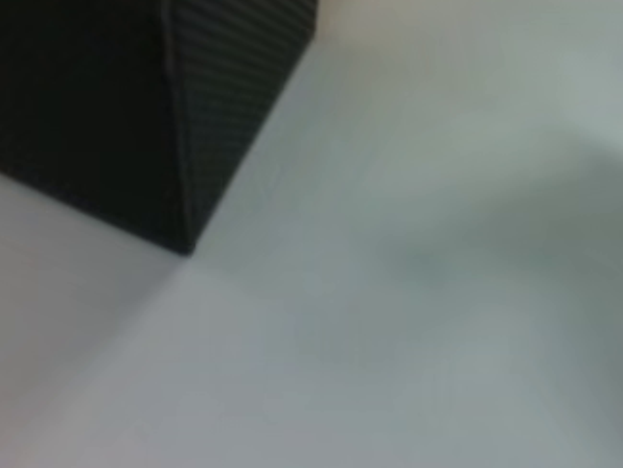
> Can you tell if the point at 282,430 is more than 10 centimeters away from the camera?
yes
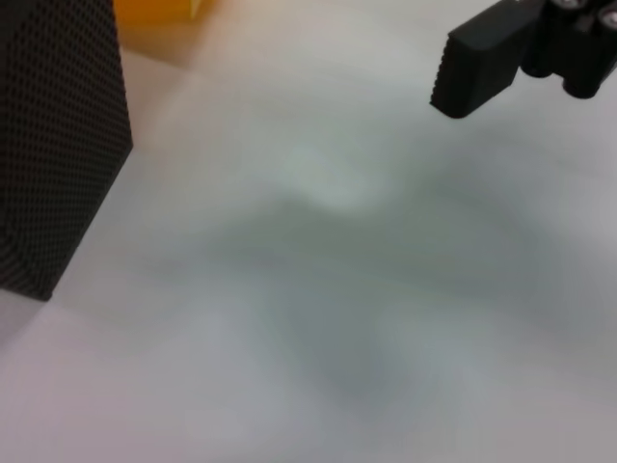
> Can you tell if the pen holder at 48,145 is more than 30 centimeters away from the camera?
no
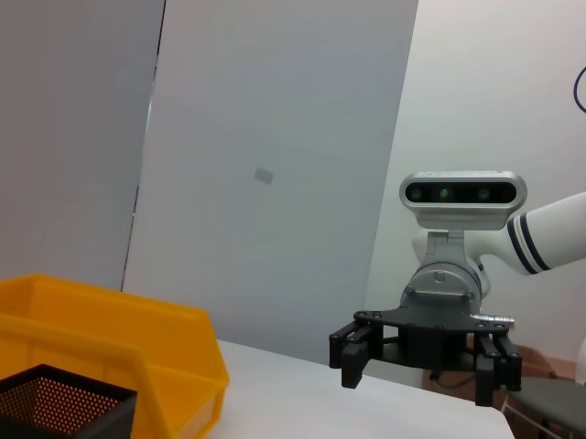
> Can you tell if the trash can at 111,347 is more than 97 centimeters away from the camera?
no
